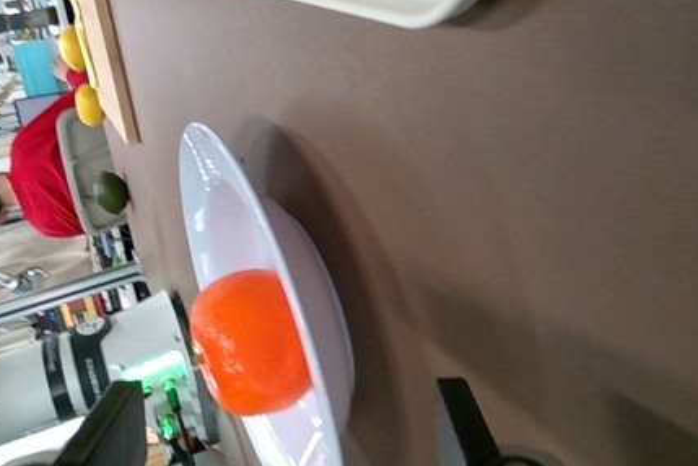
1. Figure out whether the plate seen at x=238, y=230 lies left or right of the hand.
left
2. How close are the fingertips to the orange seen at x=249, y=349, distance-wise in centimetres?
~13.2 cm
3. How far ahead of the fingertips, along the gripper's axis, is the plate seen at x=238, y=230 in centimetres?
~20.8 cm
